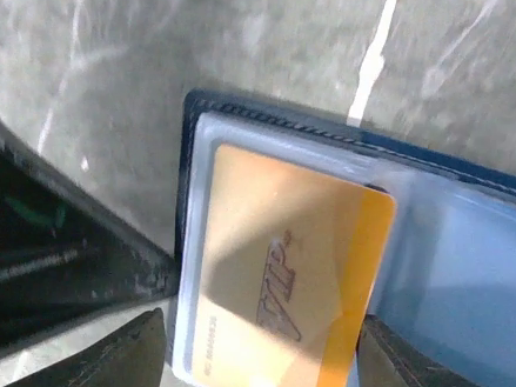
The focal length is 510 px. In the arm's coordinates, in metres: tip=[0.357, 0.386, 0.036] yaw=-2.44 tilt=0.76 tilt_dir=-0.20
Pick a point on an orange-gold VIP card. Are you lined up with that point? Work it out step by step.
Orange-gold VIP card: pixel (297, 221)
Where the gripper would land if it went straight down: (270, 315)
Error right in the image ≈ 0.010 m
Error up in the image ≈ 0.030 m
Image right, in the arm's axes = (cos(yaw), sin(yaw)) = (cos(-2.44), sin(-2.44)) = (-0.764, -0.645)
Image up, in the arm's axes = (-sin(yaw), cos(yaw)) = (0.645, -0.764)
Move = error right × image right + error up × image up = 0.010 × (-0.764, -0.645) + 0.030 × (0.645, -0.764) = (0.012, -0.029) m
Target = tip + move = (0.357, 0.386) + (0.012, -0.029) = (0.369, 0.357) m
Length of the move = √(0.012² + (-0.029)²) = 0.031 m
Lined up (within 0.02 m)? 0.031 ≥ 0.02, so no
